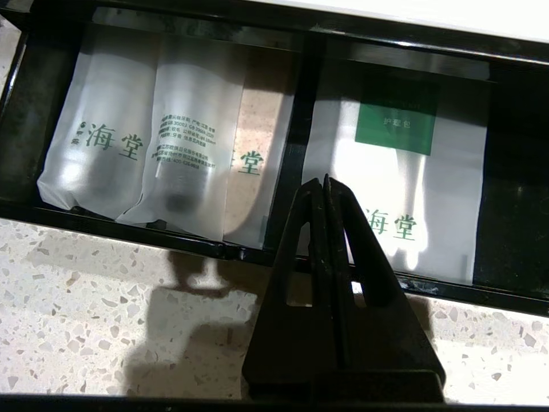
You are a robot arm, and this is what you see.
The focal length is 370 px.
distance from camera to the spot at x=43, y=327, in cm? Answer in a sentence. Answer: It's roughly 15.7 cm from the lens.
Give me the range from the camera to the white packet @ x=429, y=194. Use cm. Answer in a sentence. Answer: The depth is 13.7 cm.
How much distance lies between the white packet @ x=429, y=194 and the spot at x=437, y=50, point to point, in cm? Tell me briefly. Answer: roughly 5.6 cm
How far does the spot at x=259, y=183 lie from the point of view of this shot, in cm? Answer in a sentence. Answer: The camera is 15.1 cm from the spot at x=259, y=183.
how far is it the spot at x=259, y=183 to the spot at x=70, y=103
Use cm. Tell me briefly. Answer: roughly 7.9 cm
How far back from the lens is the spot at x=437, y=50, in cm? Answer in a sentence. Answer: I'd estimate 9.8 cm.
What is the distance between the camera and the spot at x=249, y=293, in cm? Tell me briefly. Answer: Approximately 15.5 cm.
